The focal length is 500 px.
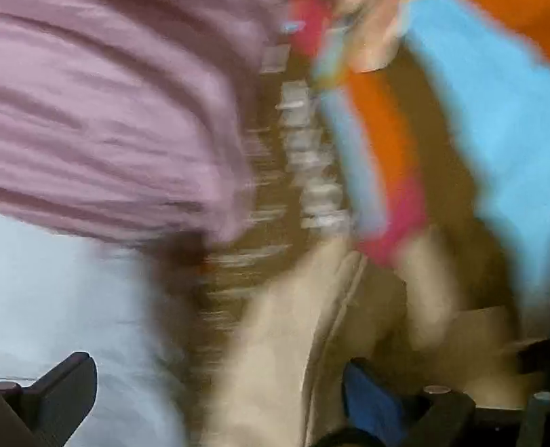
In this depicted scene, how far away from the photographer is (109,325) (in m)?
1.16

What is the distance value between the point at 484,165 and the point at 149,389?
0.94m

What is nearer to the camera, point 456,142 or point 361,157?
point 456,142

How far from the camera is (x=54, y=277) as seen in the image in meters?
1.72

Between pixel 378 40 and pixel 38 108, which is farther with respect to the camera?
pixel 38 108

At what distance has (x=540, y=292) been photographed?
0.20 meters

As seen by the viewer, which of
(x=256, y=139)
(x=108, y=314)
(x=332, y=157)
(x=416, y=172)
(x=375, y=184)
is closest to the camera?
(x=416, y=172)

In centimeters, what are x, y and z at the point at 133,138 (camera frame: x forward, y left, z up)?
(113.8, 32.7, 20.2)

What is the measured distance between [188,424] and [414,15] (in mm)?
907

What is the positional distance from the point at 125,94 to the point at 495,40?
0.96m

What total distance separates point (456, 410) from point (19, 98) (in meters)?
1.27

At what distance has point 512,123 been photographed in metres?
0.25

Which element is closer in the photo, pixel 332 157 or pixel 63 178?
pixel 332 157

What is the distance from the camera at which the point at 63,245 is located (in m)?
1.64

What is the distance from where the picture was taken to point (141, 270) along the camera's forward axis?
1.25 metres

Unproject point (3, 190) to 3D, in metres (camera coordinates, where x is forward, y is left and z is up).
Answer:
(1.428, 0.848, 0.112)

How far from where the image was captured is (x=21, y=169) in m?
1.33

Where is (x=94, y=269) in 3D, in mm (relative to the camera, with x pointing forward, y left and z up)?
(1388, 517, -132)

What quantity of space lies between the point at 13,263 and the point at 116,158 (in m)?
0.74

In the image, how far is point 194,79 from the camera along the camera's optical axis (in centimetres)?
111.1

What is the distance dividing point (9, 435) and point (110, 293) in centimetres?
124.4

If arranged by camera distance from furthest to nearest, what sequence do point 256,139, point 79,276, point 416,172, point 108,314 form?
1. point 79,276
2. point 108,314
3. point 256,139
4. point 416,172

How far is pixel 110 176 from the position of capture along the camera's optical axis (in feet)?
4.42
